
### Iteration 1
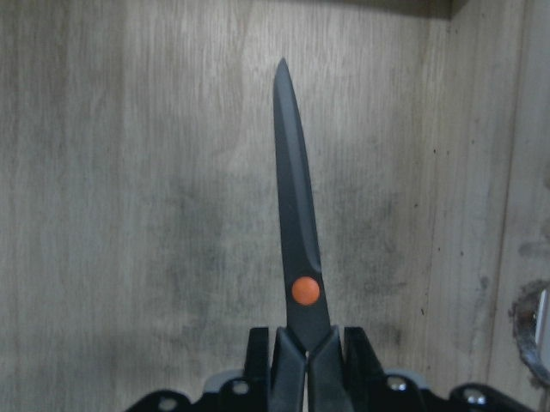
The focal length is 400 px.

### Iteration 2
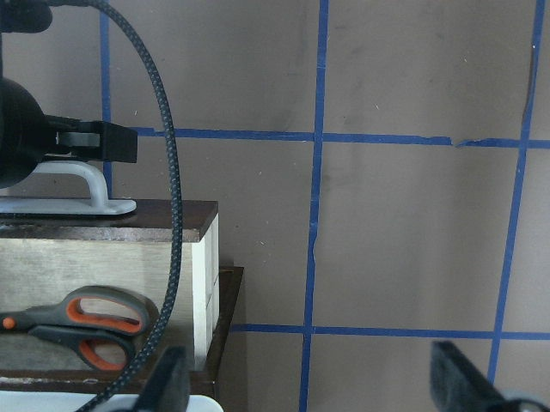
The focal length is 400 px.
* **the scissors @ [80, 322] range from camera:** 32.6 centimeters
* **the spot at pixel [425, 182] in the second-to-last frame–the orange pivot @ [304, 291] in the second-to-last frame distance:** 10.2 centimeters
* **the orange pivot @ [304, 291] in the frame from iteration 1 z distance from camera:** 14.1 centimeters
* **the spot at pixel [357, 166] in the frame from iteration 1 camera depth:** 19.6 centimeters
